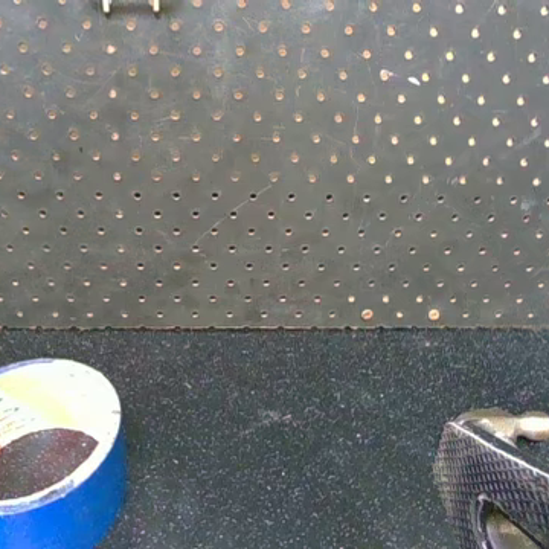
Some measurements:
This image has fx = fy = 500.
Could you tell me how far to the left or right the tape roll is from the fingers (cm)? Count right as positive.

-9.5

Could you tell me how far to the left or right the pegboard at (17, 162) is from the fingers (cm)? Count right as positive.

-12.8

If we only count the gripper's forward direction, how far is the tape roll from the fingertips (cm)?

13.1

